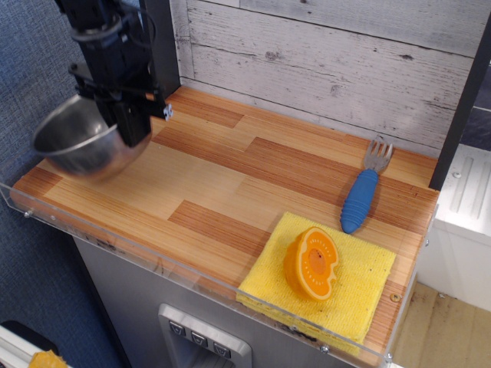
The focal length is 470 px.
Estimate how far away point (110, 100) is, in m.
0.404
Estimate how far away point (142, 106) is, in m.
0.388
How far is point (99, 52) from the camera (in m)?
0.360
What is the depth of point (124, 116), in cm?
39.4
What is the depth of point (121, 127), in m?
0.426
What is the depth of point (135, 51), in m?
0.384
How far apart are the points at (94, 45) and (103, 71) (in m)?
0.023
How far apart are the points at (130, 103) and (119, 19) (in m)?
0.066
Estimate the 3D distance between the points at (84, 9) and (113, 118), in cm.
10.2
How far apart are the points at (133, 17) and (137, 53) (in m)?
0.029
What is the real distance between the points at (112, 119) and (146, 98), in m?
0.042
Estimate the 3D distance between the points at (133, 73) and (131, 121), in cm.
4.0
